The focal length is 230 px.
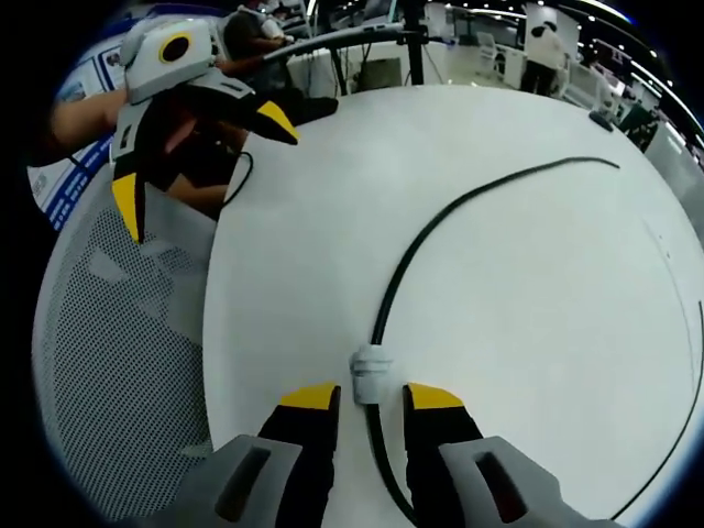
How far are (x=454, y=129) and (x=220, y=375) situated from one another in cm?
36.9

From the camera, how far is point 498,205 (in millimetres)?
177

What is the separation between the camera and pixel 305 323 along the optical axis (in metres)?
0.151

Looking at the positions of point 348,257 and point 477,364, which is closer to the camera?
point 477,364

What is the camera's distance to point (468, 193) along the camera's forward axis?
182mm

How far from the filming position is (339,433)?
4.43 inches

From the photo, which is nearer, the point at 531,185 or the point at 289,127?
the point at 289,127

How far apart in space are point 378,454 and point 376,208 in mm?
180

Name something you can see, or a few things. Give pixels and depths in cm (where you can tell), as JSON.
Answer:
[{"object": "gland", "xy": [369, 372], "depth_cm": 12.0}, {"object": "cable", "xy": [436, 220]}]

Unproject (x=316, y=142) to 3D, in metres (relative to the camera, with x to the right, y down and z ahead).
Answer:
(-0.061, -0.173, 0.270)

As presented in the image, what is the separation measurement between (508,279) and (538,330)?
1.69 inches

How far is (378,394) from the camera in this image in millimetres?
117

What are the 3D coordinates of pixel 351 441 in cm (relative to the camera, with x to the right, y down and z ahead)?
(-0.6, 9.8, 11.0)

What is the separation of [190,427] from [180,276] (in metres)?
0.144

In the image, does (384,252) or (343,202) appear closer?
(384,252)

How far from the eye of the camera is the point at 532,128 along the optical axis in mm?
248

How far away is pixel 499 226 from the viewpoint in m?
0.166

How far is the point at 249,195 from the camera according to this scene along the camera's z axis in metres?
0.236
